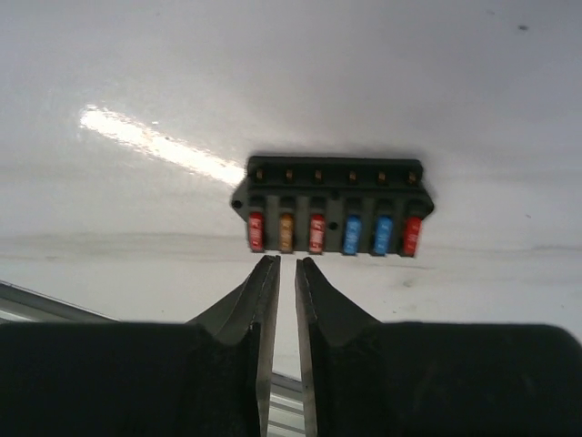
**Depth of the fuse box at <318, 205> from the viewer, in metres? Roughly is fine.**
0.17 m.

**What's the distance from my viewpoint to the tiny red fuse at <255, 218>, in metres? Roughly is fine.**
0.17 m.

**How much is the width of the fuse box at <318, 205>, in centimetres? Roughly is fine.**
5 cm.

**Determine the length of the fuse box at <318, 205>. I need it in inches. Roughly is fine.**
4 in.

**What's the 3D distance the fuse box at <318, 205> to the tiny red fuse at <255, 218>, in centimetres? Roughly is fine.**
3 cm.

